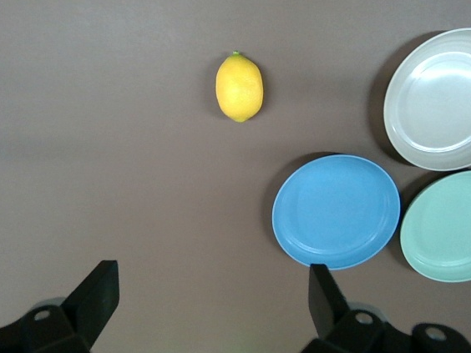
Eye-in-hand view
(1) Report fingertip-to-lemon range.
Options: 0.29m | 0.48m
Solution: 0.29m
